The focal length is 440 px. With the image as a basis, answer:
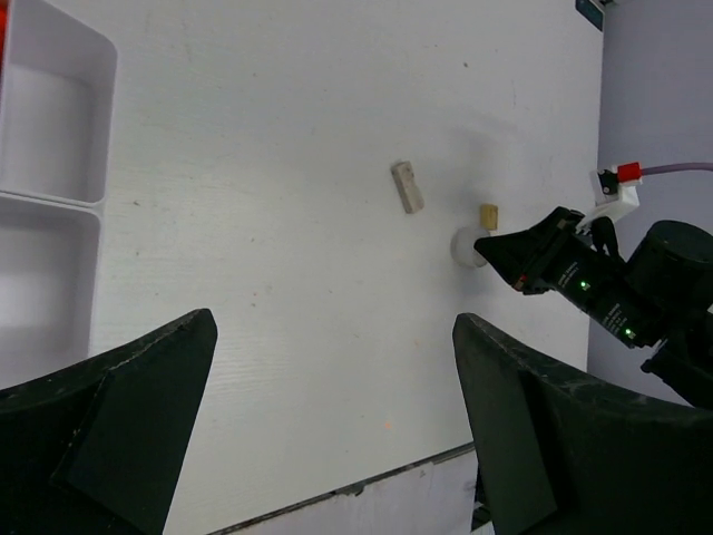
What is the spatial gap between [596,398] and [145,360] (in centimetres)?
9.4

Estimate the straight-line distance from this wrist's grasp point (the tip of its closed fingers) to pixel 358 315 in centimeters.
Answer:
30.1

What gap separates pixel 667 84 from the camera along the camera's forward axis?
2.438 feet

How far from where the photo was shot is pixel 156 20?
0.32 metres

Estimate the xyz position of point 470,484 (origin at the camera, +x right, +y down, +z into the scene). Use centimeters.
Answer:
(16.4, 28.4, 58.1)

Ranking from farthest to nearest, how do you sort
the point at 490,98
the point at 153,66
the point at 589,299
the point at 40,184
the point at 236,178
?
1. the point at 490,98
2. the point at 589,299
3. the point at 236,178
4. the point at 153,66
5. the point at 40,184

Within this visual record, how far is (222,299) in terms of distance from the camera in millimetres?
358

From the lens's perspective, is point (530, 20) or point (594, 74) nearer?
point (530, 20)

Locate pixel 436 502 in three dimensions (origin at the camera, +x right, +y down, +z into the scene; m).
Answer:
(0.109, 0.285, 0.538)

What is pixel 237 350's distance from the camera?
0.37m

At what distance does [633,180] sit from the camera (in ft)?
1.34

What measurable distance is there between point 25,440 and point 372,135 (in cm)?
42.5

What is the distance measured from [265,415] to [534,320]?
1.486ft

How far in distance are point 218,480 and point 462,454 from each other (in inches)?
13.13

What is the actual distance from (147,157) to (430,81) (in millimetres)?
329

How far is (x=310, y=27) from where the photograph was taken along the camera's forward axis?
39.6 cm

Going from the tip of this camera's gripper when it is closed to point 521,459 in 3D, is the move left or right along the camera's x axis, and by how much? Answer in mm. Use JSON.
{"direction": "right", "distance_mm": 42}

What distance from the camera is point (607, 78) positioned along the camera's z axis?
815mm

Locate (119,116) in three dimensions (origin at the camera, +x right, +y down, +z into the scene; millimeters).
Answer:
(-161, -109, 305)

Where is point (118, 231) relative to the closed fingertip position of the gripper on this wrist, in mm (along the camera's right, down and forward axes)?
(-157, -45, 159)

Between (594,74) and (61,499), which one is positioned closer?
(61,499)

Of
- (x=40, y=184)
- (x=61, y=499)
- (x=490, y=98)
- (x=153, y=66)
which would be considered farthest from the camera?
(x=490, y=98)

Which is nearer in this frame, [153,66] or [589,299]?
[153,66]

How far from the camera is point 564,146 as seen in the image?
0.70 m

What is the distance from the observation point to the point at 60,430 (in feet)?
0.23

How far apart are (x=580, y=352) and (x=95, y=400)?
838mm

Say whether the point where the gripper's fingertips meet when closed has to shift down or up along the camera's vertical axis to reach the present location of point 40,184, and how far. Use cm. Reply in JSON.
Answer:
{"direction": "up", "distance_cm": 7.2}
